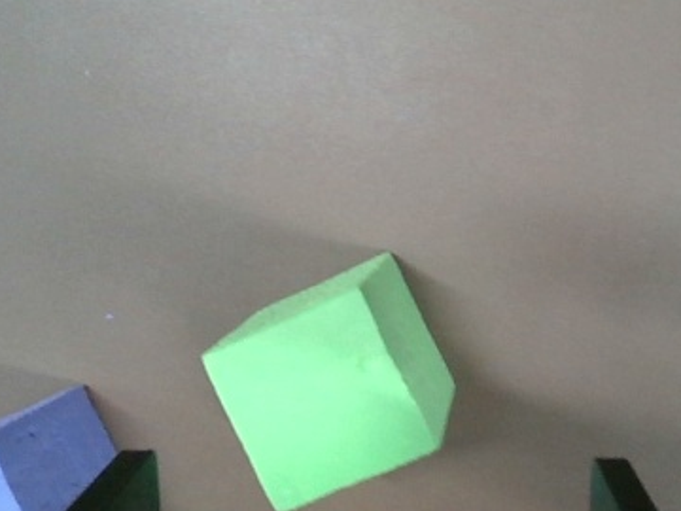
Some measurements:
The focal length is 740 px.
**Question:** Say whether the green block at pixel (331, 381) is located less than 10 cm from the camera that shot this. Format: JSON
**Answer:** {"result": false}

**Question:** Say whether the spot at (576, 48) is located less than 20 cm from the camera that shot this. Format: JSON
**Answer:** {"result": false}

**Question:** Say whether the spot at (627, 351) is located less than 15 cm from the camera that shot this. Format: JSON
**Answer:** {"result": false}

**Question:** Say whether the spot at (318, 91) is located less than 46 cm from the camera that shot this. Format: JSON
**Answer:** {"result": true}

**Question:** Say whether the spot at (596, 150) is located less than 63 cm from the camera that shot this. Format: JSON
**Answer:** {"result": true}

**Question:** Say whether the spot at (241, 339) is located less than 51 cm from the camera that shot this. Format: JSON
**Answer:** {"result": true}

